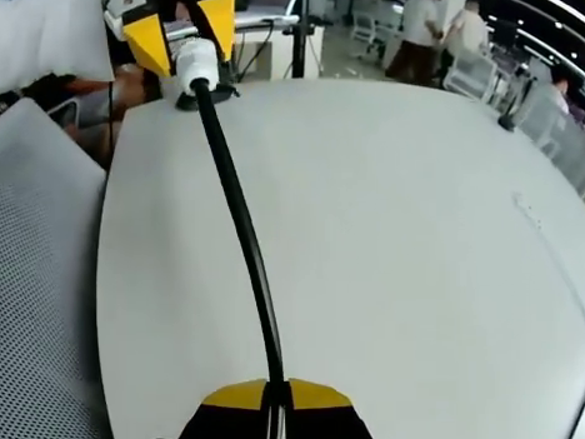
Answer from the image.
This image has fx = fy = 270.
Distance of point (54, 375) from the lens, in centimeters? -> 10.2cm
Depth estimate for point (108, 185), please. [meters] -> 0.266m
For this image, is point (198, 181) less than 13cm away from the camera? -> No
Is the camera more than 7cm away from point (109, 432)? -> Yes
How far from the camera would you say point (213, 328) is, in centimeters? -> 17.0cm
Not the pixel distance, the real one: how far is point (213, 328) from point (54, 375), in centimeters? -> 13.1cm
